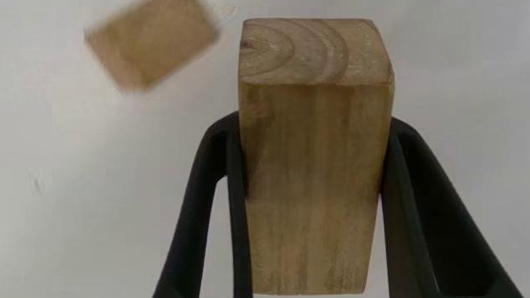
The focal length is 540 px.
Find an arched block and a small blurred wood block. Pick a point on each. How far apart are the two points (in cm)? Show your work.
Arched block: pixel (313, 156), depth ≈ 10.9 cm
Small blurred wood block: pixel (153, 35), depth ≈ 19.2 cm
Gap across the image ≈ 6.6 cm
Depth gap = 19.2 - 10.9 = 8.3 cm
Straight-line distance = √(gap across the image² + depth gap²) = √(6.6² + 8.3²) = 10.6 cm
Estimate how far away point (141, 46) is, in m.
0.194
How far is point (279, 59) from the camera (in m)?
0.106
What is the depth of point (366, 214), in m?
0.116
